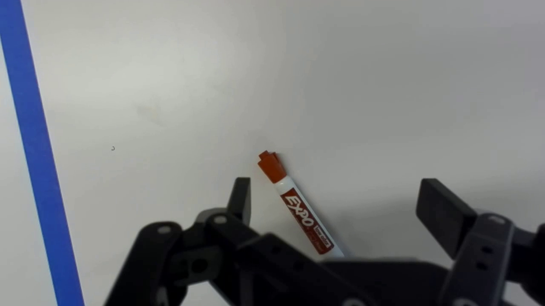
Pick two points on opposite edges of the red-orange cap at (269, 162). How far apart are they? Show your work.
Actual span ≈ 2.8 cm
Edges: (263, 152), (280, 179)
Span in the image = √((280 - 263)² + (179 - 152)²) = 32 px
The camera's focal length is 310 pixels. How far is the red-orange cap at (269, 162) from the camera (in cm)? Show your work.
Distance = focal length · actual span / span in the image = 310 · 2.8 / 32 = 27.1 cm
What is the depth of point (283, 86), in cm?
28.0
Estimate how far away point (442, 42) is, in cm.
28.2
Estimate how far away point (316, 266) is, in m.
0.09
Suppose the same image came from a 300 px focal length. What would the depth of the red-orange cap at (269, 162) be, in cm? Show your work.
Distance = focal length · actual span / span in the image = 300 · 2.8 / 32 = 26.2 cm
